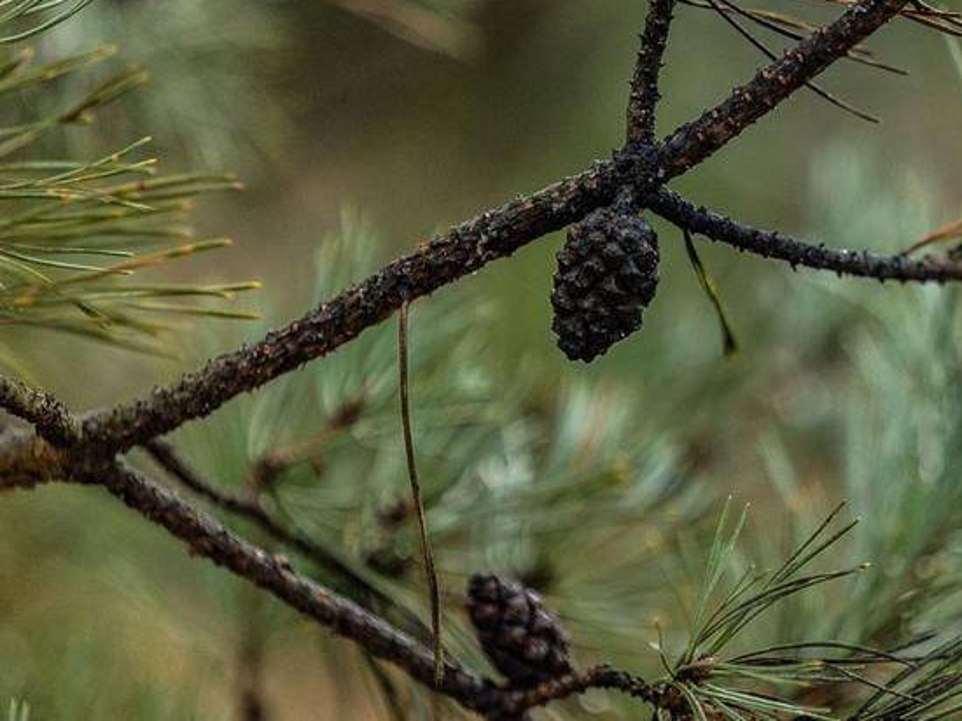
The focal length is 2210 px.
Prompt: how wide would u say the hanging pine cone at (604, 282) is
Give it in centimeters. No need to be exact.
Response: I'd estimate 2 cm.

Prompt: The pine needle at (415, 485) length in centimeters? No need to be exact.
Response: 9 cm or so.

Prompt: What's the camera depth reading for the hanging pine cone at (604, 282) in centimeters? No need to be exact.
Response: Maybe 48 cm.

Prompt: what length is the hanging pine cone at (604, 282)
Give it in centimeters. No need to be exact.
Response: I make the hanging pine cone at (604, 282) about 3 cm.

